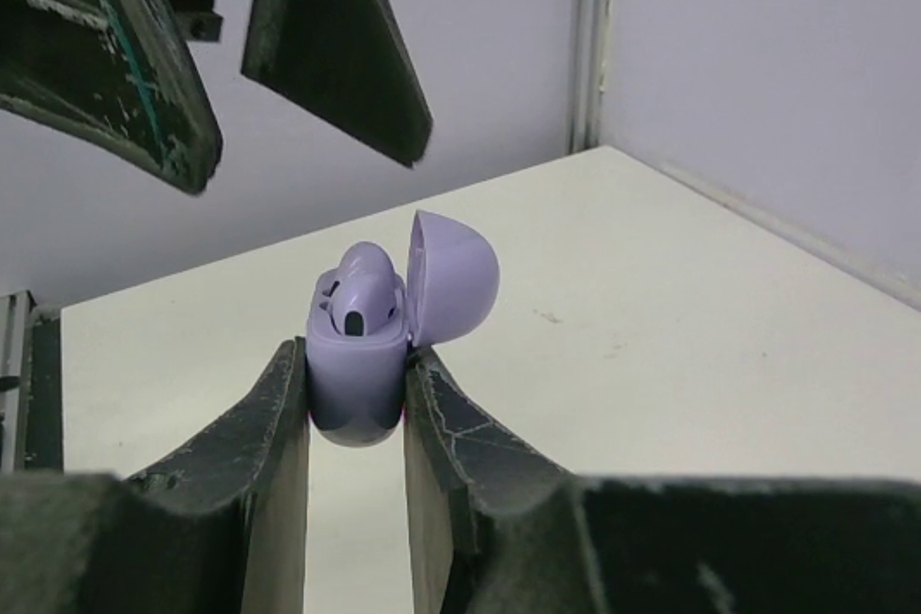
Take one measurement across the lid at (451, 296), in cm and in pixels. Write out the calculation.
Physical size ≈ 2.4 cm
Opposite edges: (450, 338), (455, 221)
Size in the image = √((455 - 450)² + (338 - 221)²) = 117 px
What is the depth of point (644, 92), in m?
0.798
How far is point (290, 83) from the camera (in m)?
0.200
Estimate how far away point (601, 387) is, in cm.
53.4
